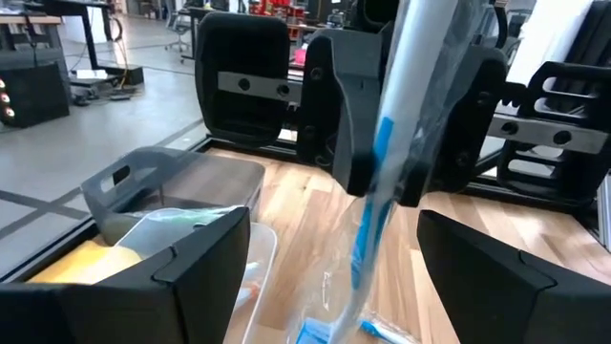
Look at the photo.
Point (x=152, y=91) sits 154.0 inches from the camera.
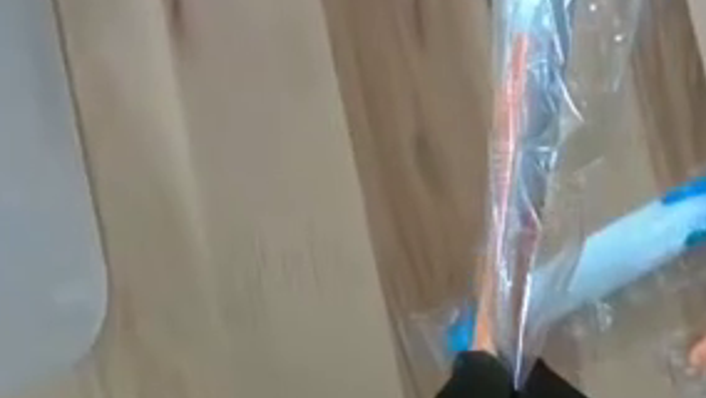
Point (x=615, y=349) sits 7.2 inches from the camera.
